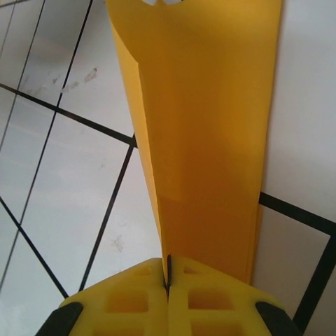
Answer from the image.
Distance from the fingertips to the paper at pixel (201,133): 5.5 cm.
